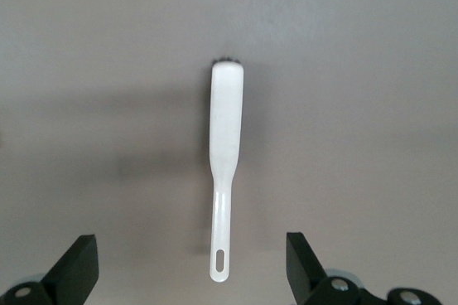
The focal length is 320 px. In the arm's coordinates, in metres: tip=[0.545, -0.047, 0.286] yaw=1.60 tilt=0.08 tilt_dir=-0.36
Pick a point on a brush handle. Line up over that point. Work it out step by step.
Brush handle: at (226, 73)
Going straight down, the gripper lands at: (209, 131)
Error right in the image ≈ 0.022 m
Error up in the image ≈ 0.073 m
Image right, in the arm's axes = (cos(yaw), sin(yaw)) = (cos(1.60), sin(1.60)) = (-0.029, 1.000)
Image up, in the arm's axes = (-sin(yaw), cos(yaw)) = (-1.000, -0.029)
Move = error right · image right + error up · image up = 0.022 · (-0.029, 1.000) + 0.073 · (-1.000, -0.029) = (-0.074, 0.020) m
Target = tip + move = (0.545, -0.047) + (-0.074, 0.020) = (0.471, -0.027) m
Length of the move = √((-0.074)² + 0.020²) = 0.077 m
Already lined up (within 0.02 m)? 0.077 ≥ 0.02, so no
